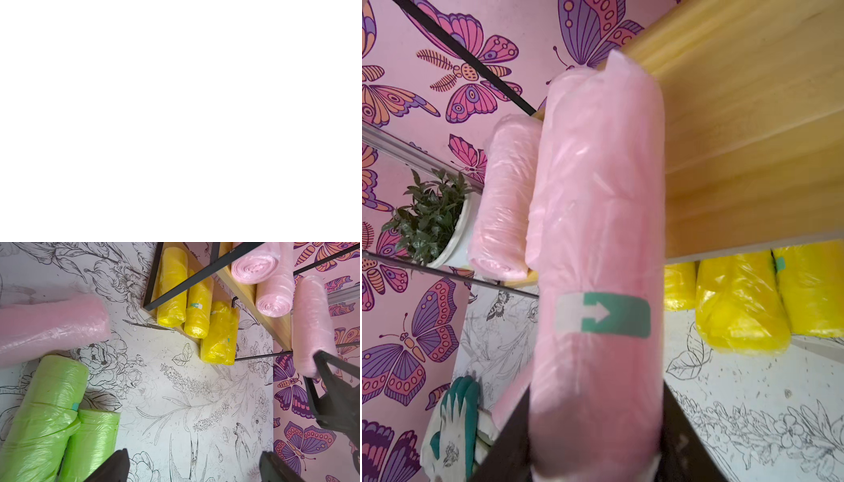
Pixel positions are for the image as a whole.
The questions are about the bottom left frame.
**Question:** Tell me how to nudge the arm so it's aiming right at the pink roll at (37, 329).
**Answer:** Left by 16.5cm and up by 4.6cm.

**Question:** From the camera, how far is the pink roll at (37, 329)?
**Answer:** 16.9cm.

